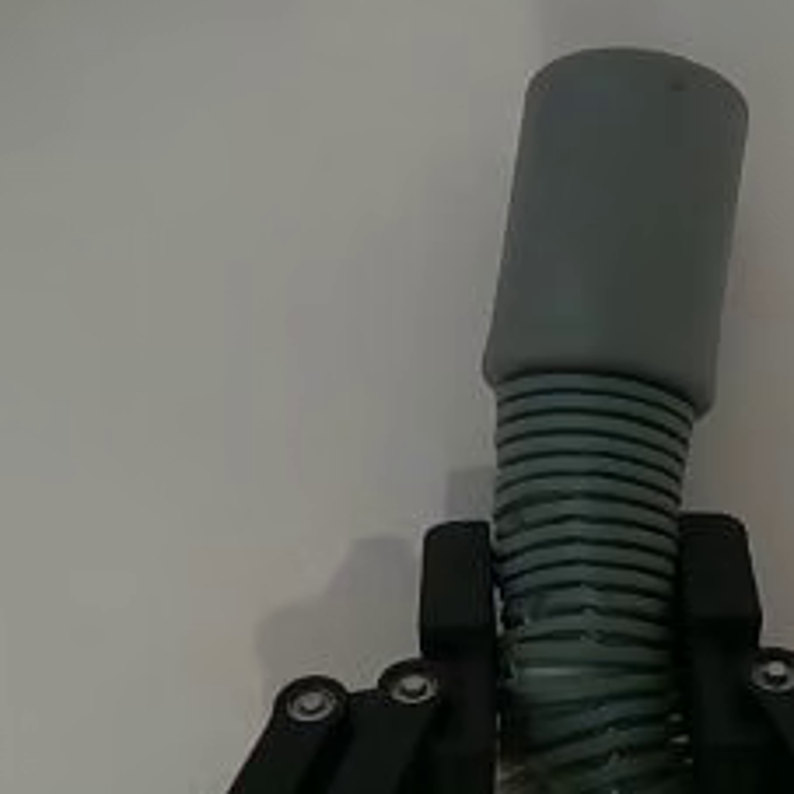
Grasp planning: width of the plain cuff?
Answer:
0.027 meters
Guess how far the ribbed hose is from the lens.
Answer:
The ribbed hose sits about 0.160 meters away.
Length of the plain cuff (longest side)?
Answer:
Somewhere around 0.040 meters.
